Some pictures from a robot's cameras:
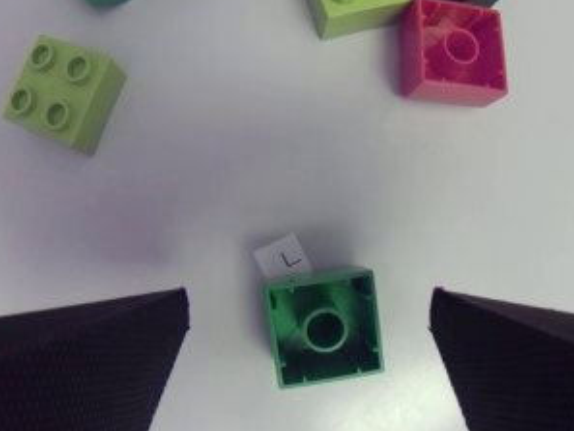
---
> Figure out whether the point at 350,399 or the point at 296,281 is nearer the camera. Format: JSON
{"result": "point at 296,281"}
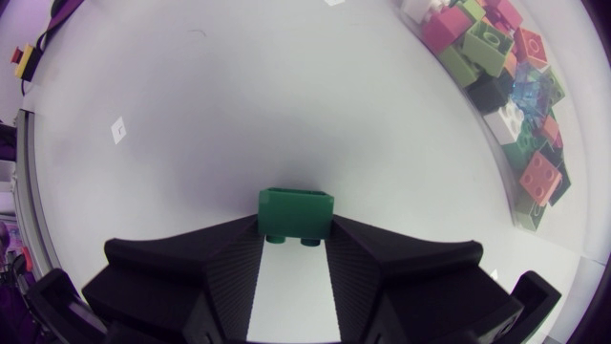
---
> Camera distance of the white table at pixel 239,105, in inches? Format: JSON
{"result_in": 5.0}
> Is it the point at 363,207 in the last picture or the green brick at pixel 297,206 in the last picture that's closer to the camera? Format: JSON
{"result": "green brick at pixel 297,206 in the last picture"}
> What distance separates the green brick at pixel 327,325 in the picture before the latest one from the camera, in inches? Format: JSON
{"result_in": 5.1}
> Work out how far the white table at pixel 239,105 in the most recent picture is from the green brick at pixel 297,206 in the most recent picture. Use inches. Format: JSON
{"result_in": 3.0}
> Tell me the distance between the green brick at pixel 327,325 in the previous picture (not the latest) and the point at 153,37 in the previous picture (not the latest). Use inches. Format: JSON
{"result_in": 4.6}
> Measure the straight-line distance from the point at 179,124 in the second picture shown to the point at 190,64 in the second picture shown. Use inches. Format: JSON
{"result_in": 1.8}
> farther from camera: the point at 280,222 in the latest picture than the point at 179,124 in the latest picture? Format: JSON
{"result": false}
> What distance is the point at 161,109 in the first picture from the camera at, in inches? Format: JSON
{"result_in": 5.7}
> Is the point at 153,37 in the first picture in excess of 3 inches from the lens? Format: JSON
{"result": true}
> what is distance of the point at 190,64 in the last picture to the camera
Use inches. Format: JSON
{"result_in": 5.2}
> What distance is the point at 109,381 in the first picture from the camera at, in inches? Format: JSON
{"result_in": 2.8}
